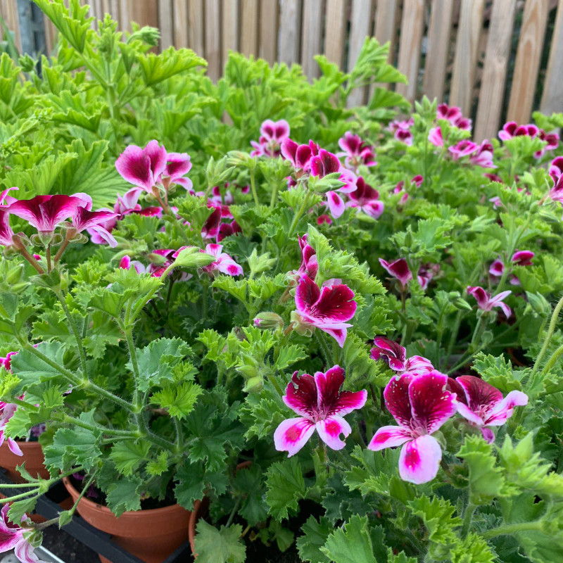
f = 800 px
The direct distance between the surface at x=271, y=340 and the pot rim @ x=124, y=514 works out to 21.1 centimetres.
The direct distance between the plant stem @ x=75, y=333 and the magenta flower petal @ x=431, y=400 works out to 23.0 centimetres.
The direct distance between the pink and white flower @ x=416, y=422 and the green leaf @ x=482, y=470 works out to 4.5 centimetres.
